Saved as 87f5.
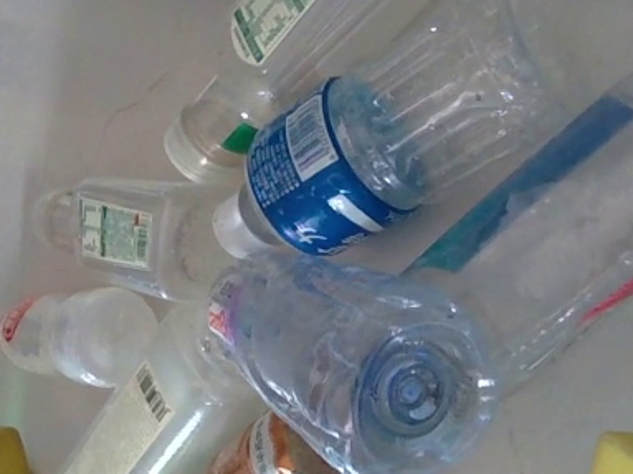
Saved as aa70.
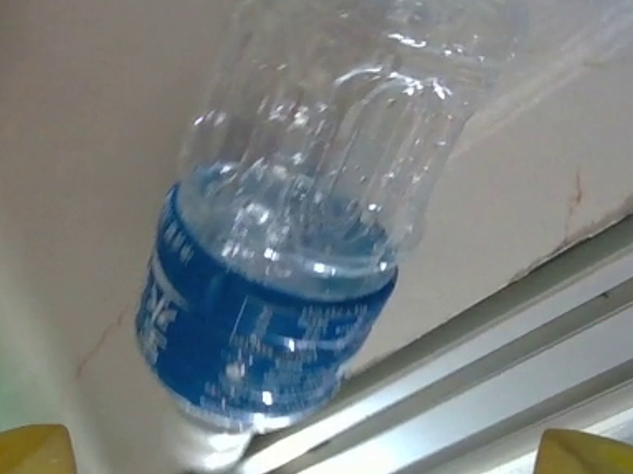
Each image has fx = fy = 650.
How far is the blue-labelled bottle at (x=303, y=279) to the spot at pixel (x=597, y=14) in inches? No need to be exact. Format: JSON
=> {"value_in": 4}
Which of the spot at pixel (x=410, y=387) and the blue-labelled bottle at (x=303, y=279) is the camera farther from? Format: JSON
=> {"value": "spot at pixel (x=410, y=387)"}
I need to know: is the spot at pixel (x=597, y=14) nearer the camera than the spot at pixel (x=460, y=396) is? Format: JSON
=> {"value": true}
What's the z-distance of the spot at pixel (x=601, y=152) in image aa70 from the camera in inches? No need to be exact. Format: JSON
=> {"value_in": 7}
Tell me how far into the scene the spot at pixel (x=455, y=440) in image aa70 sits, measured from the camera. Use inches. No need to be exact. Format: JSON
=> {"value_in": 10}
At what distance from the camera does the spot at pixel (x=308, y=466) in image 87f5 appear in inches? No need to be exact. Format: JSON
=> {"value_in": 10}
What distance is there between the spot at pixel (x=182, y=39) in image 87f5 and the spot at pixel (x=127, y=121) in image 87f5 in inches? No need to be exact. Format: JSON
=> {"value_in": 3}
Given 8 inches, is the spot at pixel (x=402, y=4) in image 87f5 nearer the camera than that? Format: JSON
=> {"value": false}
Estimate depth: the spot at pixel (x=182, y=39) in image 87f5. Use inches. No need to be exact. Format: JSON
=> {"value_in": 15}
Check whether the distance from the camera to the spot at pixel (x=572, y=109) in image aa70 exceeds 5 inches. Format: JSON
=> {"value": true}
